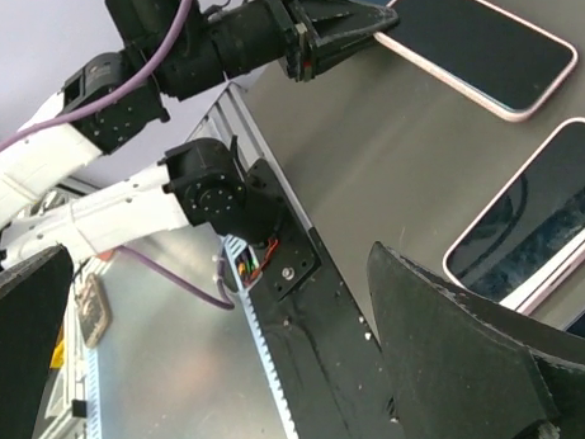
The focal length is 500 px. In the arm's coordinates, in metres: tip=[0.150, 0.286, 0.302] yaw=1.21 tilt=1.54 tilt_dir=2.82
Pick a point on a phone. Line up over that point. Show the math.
Phone: at (492, 56)
Spot straight below the gripper: (581, 408)
Offset right in the picture ≈ 0.048 m (measured in the arm's xy plane; from this camera angle, the point appears left of the landing spot)
Offset up in the picture ≈ 0.261 m
Picture right, in the arm's axes = (cos(yaw), sin(yaw)) = (cos(1.21), sin(1.21)) = (0.353, 0.936)
Picture up, in the arm's axes = (-sin(yaw), cos(yaw)) = (-0.936, 0.353)
Move = offset right × picture right + offset up × picture up = 0.048 × (0.353, 0.936) + 0.261 × (-0.936, 0.353) = (-0.227, 0.137) m
Target = tip + move = (0.150, 0.286) + (-0.227, 0.137) = (-0.077, 0.423) m
Distance to move = √((-0.227)² + 0.137²) = 0.265 m
Lined up already (within 0.02 m)? 0.265 ≥ 0.02, so no
